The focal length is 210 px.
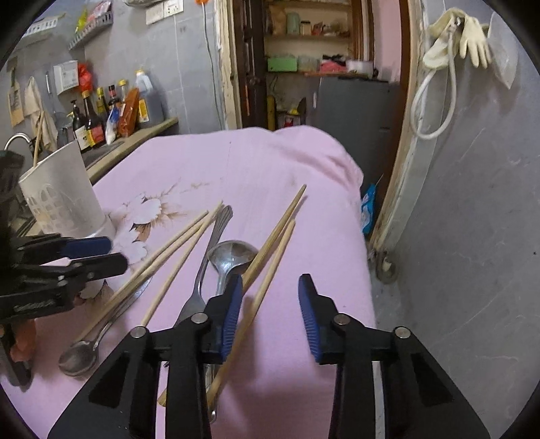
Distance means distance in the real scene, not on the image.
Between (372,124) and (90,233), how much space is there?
123.7 centimetres

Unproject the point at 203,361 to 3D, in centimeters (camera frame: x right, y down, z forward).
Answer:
(-2.3, 4.9, 6.1)

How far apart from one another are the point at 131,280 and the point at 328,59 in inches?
79.62

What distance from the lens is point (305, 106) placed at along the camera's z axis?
1.342 meters

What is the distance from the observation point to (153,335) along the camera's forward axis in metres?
0.067

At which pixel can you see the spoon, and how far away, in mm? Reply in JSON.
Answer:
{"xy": [233, 257], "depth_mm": 163}

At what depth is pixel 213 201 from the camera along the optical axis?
24.4 centimetres

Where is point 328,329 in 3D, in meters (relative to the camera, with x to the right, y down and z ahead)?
(0.024, 0.042, 0.074)

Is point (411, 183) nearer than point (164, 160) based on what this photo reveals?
No

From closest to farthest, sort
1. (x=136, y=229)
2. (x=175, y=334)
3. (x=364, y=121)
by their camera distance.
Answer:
(x=175, y=334), (x=136, y=229), (x=364, y=121)

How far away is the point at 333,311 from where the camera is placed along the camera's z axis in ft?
0.277

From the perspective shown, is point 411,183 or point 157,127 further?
point 411,183

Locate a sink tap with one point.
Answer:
(21,135)

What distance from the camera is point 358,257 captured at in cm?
16.8

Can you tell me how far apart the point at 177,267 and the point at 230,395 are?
120 mm

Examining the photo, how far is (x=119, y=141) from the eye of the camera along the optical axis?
57.2 cm

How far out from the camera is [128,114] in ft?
1.868

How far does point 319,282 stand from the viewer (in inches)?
5.97

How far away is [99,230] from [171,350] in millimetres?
213
